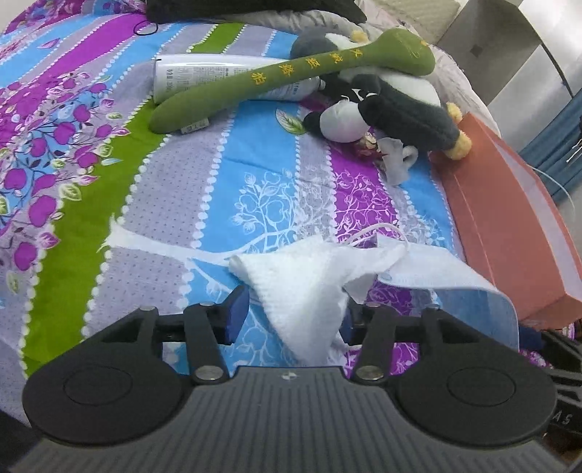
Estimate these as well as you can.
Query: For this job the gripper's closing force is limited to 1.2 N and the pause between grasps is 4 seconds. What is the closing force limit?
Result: 1.2 N
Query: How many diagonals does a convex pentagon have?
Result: Five diagonals
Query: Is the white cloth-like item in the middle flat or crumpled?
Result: Crumpled and bunched up
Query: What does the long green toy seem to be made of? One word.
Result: Fabric
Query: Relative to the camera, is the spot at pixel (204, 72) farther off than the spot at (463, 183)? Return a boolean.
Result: false
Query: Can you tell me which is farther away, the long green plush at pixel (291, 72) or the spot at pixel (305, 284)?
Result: Of the two, the long green plush at pixel (291, 72) and the spot at pixel (305, 284), the farther is the long green plush.
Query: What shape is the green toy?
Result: It is long and club-like, with a thicker, rounded end.
